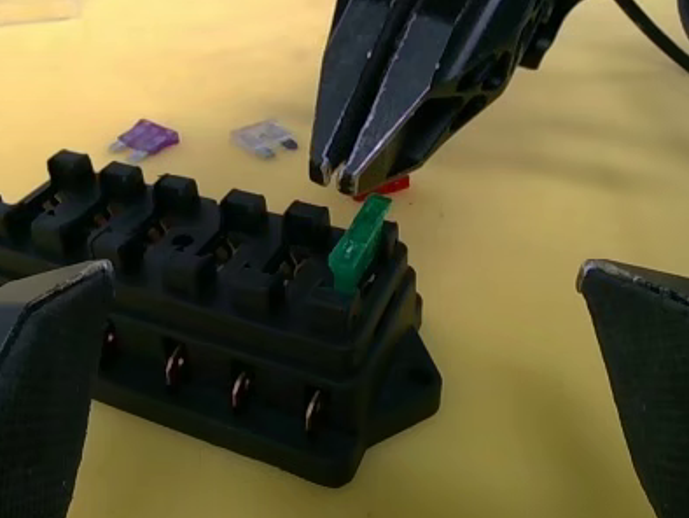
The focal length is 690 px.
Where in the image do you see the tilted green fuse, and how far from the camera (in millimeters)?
(357, 244), 125 millimeters

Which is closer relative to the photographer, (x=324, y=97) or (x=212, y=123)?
(x=324, y=97)

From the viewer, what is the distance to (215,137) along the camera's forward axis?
0.23 meters

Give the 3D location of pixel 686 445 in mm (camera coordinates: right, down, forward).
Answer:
(39, 21, 82)

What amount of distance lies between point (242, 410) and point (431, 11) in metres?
0.08

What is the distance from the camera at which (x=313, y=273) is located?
12.9 centimetres

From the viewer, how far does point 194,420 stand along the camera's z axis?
0.13 m

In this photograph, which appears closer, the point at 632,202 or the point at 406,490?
the point at 406,490

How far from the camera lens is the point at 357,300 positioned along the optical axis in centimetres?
12.2

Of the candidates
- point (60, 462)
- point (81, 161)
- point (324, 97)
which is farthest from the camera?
point (81, 161)

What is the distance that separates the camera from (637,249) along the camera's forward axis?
186 mm

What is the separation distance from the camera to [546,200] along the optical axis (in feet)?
0.66

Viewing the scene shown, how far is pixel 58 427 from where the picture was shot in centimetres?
7.8

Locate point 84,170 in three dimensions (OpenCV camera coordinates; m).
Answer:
(-0.061, -0.021, 0.154)

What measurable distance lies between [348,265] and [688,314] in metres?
0.06

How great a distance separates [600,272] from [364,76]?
48 millimetres

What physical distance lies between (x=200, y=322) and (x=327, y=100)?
4.7 cm

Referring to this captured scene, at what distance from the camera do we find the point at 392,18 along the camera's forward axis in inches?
4.62
